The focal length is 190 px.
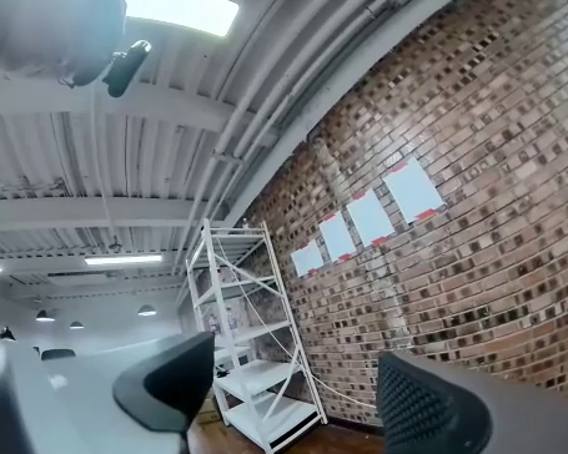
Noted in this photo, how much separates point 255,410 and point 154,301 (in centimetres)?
505.4

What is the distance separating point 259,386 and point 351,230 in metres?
1.33

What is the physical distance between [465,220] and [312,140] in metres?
1.17

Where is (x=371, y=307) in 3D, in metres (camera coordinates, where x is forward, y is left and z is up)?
(0.998, -0.524, -0.477)

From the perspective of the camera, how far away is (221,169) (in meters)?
2.29

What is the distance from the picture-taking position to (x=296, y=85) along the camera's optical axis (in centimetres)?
121.4

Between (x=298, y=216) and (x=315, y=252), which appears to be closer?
(x=315, y=252)

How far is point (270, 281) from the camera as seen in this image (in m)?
1.67

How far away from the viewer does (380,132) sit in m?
1.00

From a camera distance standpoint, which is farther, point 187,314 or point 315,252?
point 187,314

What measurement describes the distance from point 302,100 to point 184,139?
1.24m

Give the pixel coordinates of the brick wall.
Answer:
[489,182]

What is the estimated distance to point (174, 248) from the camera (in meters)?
3.81

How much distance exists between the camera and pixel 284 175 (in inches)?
66.92

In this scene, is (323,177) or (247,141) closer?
(323,177)

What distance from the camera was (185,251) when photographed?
3.47m

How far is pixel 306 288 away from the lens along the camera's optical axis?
1.42 metres

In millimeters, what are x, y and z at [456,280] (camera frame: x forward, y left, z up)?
(666, -805, -231)
